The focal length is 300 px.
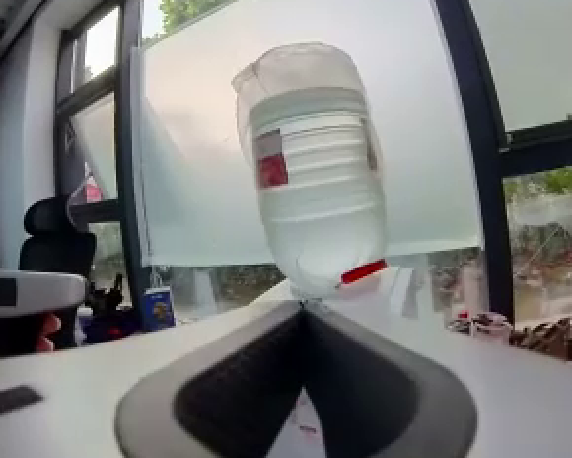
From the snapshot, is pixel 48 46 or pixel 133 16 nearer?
pixel 133 16

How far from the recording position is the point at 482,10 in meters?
0.698

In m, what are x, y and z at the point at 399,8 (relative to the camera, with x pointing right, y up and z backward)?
(0.405, 0.760, -0.820)

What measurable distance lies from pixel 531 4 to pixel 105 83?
7.166ft

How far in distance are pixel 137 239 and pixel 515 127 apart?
1758mm

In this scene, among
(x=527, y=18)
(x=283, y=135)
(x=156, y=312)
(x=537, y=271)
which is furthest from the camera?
(x=156, y=312)

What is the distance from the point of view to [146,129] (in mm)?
1483

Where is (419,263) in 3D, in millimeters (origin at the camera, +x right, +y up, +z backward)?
(470, -137, -1030)

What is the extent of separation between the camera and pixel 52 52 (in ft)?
5.581

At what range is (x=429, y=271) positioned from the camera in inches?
40.44

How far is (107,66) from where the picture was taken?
1598mm

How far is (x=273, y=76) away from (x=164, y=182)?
45.86 inches

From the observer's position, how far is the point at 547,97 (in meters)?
0.680

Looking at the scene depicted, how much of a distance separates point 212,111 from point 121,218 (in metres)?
0.791

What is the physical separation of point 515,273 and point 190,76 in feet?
5.275

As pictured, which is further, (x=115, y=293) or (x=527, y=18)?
(x=115, y=293)

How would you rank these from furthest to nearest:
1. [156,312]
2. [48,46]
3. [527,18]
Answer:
[48,46] > [156,312] > [527,18]

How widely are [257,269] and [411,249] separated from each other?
642mm

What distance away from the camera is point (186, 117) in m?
1.343

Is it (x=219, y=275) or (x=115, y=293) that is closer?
(x=219, y=275)

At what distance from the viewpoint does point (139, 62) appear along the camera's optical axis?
1443mm

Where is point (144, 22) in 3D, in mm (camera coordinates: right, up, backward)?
(-868, 1170, -1402)

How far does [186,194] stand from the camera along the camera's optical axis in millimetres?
1412
